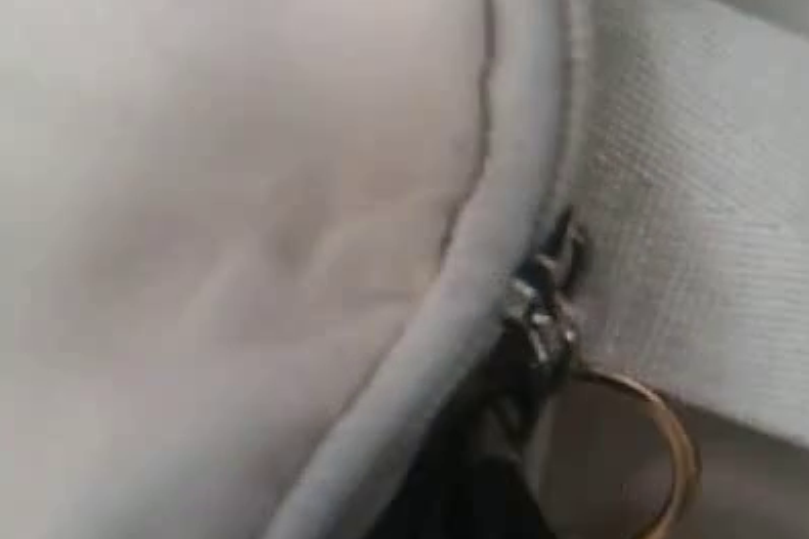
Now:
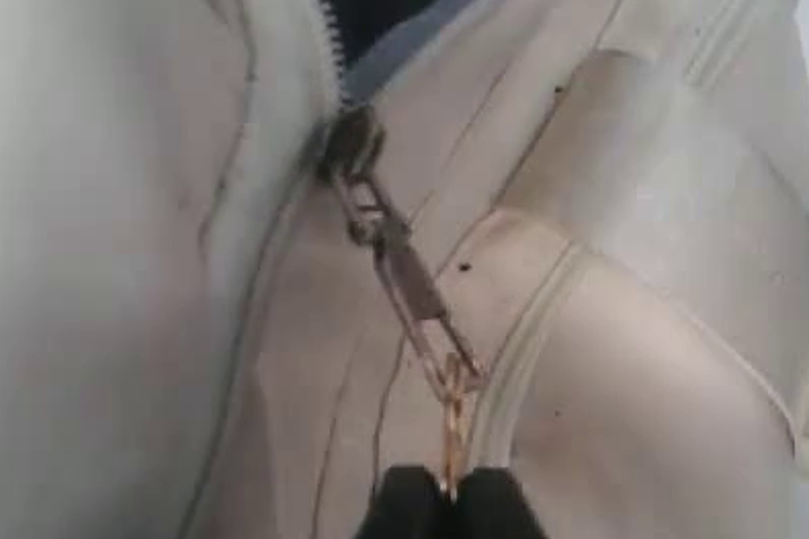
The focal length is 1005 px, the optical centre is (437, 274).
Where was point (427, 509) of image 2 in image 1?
on the gripper
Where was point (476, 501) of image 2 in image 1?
on the gripper
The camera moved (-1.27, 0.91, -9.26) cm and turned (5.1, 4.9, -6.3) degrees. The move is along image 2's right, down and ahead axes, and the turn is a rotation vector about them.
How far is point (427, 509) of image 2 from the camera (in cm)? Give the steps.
Match in image 1: it moves with the camera, so can't triangulate
Depth by eye ~ 10.3 cm
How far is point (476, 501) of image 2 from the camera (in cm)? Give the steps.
Match in image 1: it moves with the camera, so can't triangulate
Depth by eye ~ 10.5 cm
